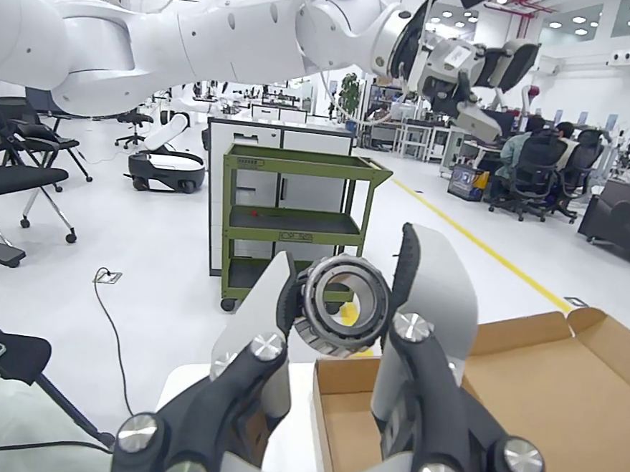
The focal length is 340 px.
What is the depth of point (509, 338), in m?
0.527
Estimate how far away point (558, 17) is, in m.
5.479
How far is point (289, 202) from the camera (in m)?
1.777
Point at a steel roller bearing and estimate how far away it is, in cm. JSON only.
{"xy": [334, 339], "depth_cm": 11.3}
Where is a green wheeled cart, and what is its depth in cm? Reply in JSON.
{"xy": [244, 221], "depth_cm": 155.1}
